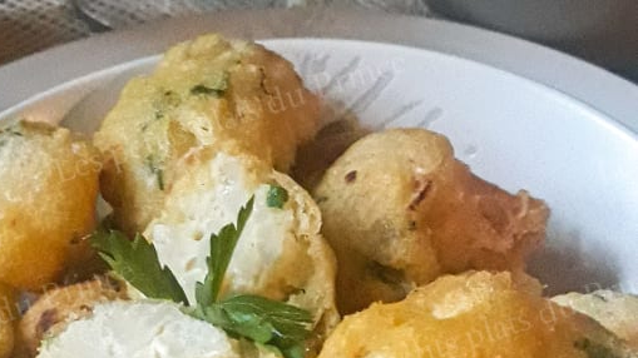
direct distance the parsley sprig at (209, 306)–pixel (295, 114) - 6.9 centimeters
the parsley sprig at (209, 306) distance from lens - 26.8 centimeters
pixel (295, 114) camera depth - 32.0 centimeters
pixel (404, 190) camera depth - 28.8 centimeters
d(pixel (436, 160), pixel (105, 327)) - 7.4 centimeters
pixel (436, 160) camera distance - 29.2 centimeters
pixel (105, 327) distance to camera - 27.5 centimeters
